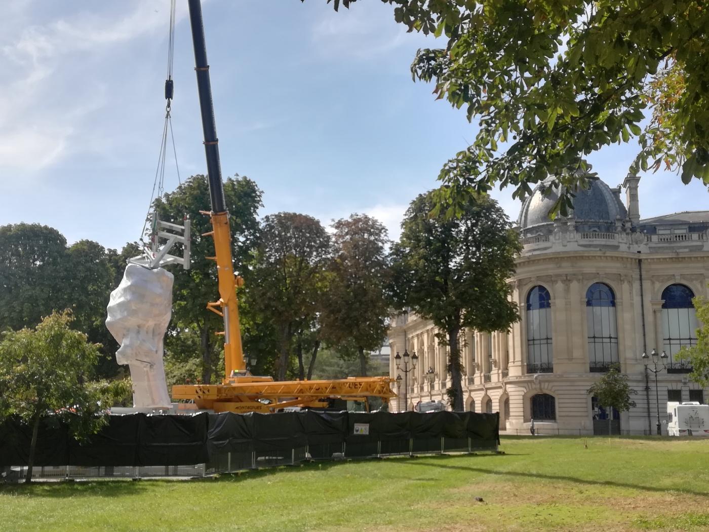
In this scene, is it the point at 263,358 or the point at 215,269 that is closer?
the point at 215,269

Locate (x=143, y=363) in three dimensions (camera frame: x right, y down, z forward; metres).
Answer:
(-7.45, 3.42, 29.05)

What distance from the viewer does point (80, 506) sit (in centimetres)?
1662

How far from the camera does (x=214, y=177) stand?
110 ft

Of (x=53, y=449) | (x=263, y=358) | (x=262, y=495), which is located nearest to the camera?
(x=262, y=495)

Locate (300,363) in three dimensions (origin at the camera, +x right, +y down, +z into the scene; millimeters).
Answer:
(-3821, 6806, 57750)

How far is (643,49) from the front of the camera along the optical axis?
9289mm

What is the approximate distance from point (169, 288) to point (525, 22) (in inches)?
858

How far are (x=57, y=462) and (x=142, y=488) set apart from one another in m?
3.48

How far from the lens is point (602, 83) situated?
38.0ft

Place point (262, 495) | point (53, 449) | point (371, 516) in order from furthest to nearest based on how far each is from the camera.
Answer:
1. point (53, 449)
2. point (262, 495)
3. point (371, 516)

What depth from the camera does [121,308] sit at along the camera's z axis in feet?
94.7

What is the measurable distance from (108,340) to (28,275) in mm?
10156

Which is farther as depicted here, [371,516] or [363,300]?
[363,300]

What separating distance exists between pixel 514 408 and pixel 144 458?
168 ft

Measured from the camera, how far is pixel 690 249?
69.6 meters

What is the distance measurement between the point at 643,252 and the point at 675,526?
6001 cm

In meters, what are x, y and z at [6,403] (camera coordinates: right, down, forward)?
(-8.87, 3.51, 20.98)

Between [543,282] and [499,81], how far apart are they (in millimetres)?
58632

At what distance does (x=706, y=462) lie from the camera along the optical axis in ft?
83.7

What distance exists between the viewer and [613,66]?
1158 cm

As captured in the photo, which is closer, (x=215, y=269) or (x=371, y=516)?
(x=371, y=516)

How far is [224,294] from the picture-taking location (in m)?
33.0
